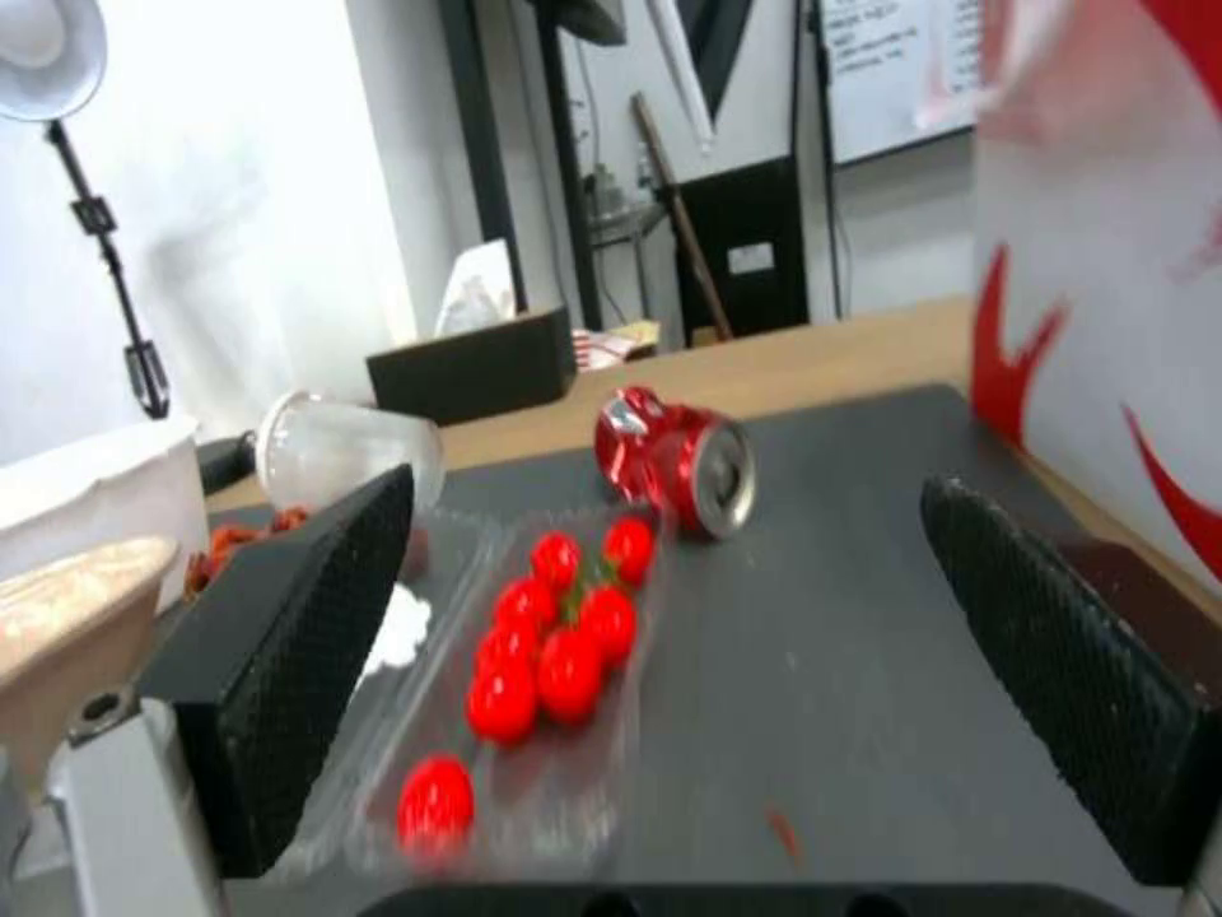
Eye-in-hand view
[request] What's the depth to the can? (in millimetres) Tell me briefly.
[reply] Measured from the camera, the can is 369 mm away.
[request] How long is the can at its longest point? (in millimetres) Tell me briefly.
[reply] Physically, the can is about 123 mm in length.
